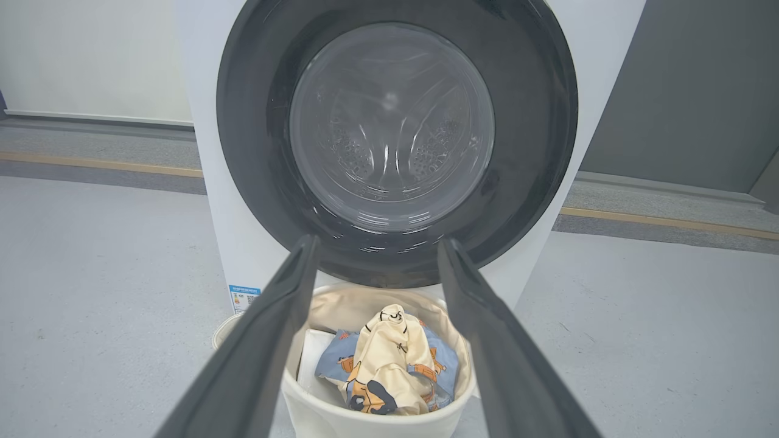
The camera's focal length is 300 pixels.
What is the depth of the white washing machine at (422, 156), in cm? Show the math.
Physical size: about 61.6 cm
Edge pixels: (200, 156), (583, 156)
Size in the image = 583 - 200 = 383 px
Distance from the camera = focal length * physical size / size in the image = 300 * 61.6 / 383 = 48.3 cm
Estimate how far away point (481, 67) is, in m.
0.374
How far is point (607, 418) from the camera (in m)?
0.597
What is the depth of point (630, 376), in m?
0.691
